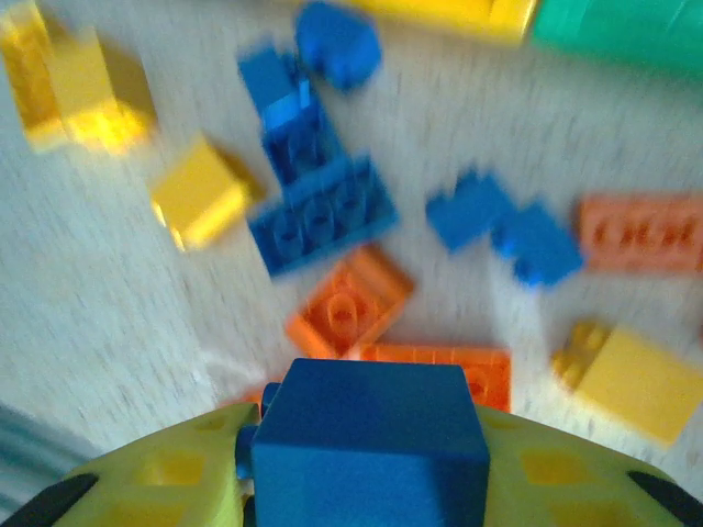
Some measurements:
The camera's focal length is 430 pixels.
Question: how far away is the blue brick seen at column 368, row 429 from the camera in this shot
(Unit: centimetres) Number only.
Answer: 7.6

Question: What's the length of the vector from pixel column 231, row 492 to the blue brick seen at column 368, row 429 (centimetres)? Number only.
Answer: 2.5

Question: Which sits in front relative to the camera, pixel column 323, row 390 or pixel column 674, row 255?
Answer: pixel column 323, row 390

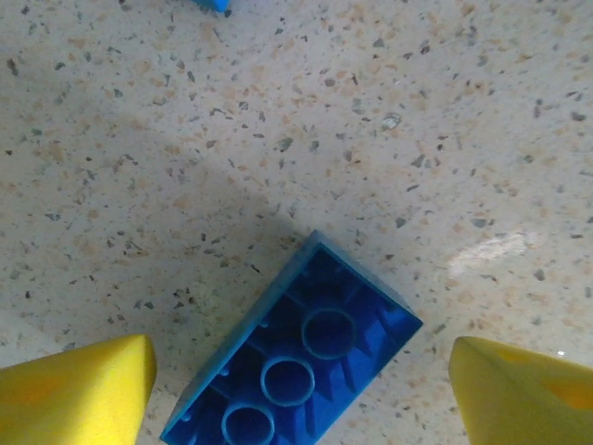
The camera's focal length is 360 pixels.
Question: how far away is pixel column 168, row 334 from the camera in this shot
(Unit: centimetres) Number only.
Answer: 11.0

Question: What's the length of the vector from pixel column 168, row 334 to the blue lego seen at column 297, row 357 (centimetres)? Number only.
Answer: 4.5

